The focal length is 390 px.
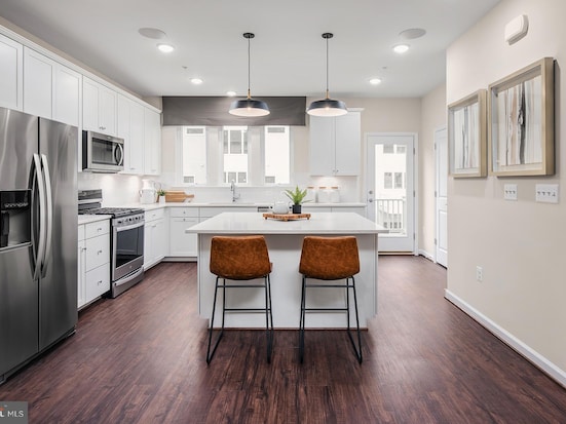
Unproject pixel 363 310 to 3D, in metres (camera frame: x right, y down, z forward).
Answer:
(0.67, 0.83, 3.24)

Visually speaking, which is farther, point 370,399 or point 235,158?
point 235,158

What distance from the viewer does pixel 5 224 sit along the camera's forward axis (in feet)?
7.94

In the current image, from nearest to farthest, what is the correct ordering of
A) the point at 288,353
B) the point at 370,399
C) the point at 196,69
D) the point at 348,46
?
the point at 370,399 → the point at 288,353 → the point at 348,46 → the point at 196,69

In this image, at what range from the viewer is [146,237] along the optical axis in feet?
17.9

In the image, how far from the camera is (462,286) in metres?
3.80

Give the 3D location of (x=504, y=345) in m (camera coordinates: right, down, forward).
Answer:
(1.70, 1.02, 2.95)

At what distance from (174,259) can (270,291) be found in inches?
139

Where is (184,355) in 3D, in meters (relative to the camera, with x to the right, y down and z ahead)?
(-0.72, 1.05, 2.83)

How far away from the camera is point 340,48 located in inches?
171

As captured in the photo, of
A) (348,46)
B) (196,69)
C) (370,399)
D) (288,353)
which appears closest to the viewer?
(370,399)

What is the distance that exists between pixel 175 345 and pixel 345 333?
4.51ft

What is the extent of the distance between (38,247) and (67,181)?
23.9 inches

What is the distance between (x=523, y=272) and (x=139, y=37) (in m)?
4.12

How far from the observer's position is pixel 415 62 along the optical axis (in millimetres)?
4781

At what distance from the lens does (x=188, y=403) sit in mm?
2188

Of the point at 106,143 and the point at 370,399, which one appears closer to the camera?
the point at 370,399

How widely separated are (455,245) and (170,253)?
430cm

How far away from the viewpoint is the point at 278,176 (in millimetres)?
6771

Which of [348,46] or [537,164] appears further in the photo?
[348,46]

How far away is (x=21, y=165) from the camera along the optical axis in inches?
99.0

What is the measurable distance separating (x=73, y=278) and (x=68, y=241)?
1.05 feet

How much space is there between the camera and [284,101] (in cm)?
656
